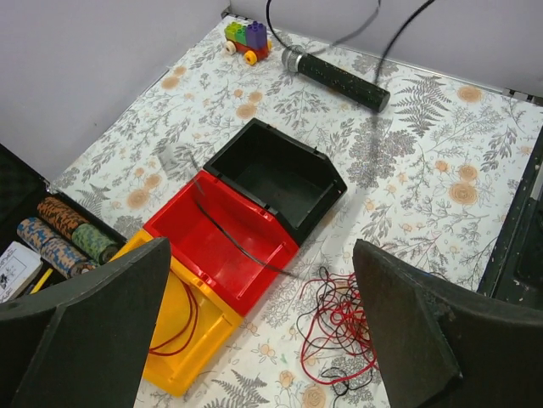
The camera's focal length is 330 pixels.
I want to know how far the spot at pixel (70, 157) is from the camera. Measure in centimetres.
65.3 cm

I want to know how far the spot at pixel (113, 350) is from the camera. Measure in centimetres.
9.3 cm

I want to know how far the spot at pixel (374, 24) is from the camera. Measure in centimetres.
66.9 cm

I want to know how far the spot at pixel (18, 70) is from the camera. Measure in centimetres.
52.2 cm

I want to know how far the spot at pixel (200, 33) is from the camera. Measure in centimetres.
80.2 cm

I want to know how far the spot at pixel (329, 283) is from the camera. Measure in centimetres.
46.7 cm

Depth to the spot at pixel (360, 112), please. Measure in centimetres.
61.0 cm

